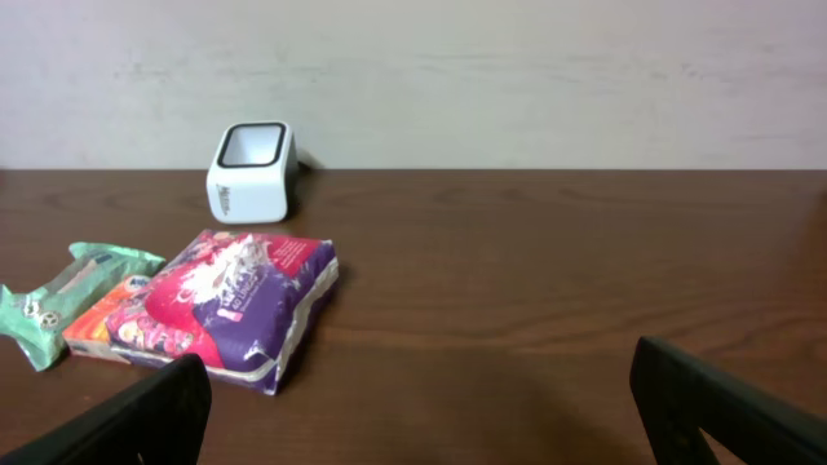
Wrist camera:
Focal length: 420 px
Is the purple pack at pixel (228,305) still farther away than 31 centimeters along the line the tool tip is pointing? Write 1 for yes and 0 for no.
0
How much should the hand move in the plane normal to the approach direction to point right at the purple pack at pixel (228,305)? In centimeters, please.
Left: 12.2 centimeters, down: 9.0 centimeters
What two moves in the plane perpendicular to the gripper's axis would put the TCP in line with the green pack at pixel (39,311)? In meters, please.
Left: 0.278 meters, down: 0.113 meters
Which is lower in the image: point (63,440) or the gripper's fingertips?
Point (63,440)
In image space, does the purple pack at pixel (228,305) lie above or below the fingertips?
Above
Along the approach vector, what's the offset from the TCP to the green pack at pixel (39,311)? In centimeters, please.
~18.3 centimeters
